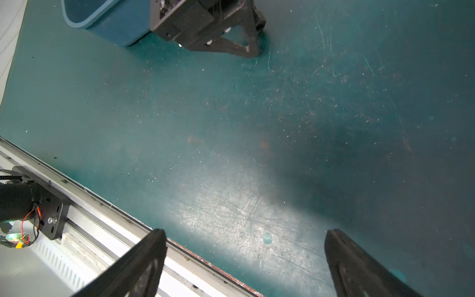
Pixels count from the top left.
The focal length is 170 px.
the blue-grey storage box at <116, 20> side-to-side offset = 7.0in left
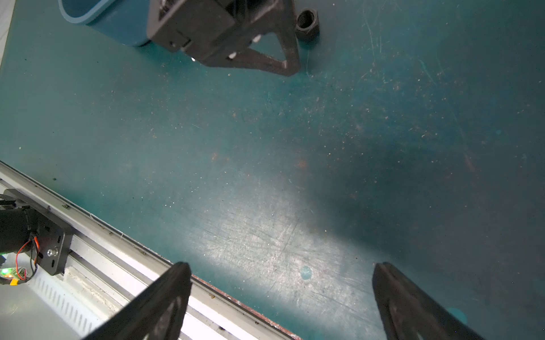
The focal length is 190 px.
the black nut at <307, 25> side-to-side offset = 1.2in right
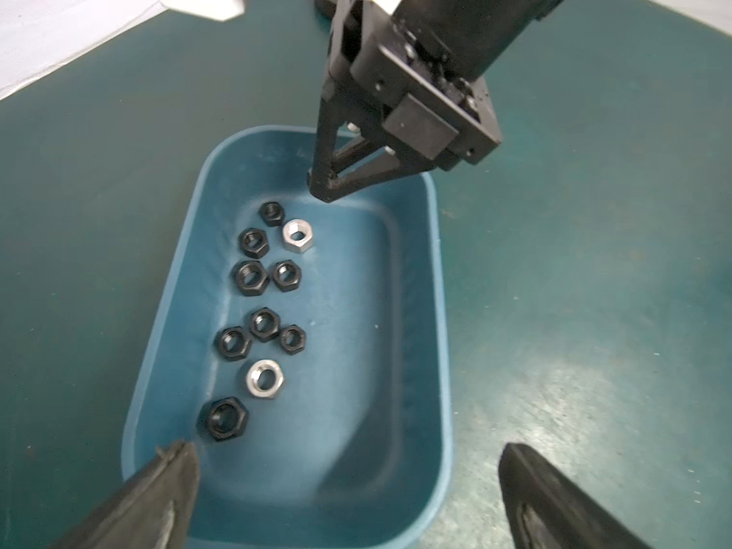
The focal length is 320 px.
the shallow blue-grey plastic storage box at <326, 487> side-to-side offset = 0.6in left
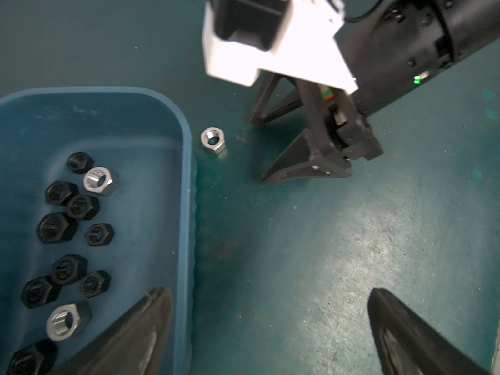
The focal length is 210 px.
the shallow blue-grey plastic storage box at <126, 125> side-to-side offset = 5.3in left
